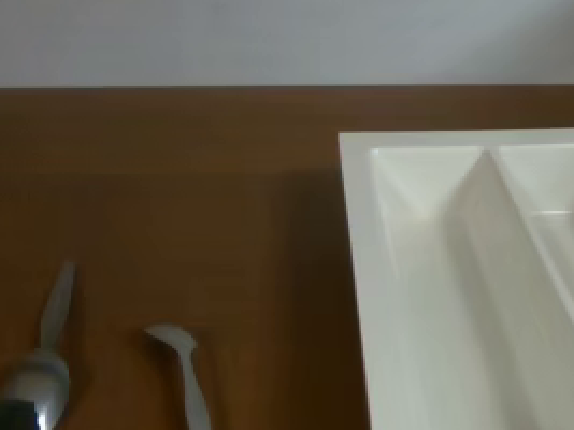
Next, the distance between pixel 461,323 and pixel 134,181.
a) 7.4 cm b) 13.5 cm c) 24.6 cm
c)
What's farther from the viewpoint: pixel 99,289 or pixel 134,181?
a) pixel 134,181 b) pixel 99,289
a)
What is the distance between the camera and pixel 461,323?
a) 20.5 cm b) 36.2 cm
b)
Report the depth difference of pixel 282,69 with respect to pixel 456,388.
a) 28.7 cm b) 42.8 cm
a)
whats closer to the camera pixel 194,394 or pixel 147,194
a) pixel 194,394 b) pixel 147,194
a)
